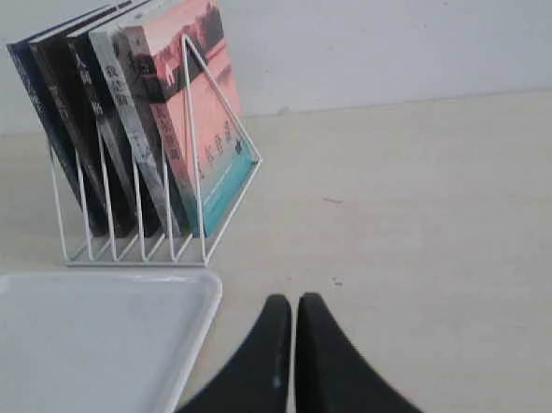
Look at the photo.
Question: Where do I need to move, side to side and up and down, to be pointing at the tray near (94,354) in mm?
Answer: About 158 millimeters left and 169 millimeters down.

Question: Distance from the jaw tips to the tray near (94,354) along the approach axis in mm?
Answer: About 205 millimeters, forward only.

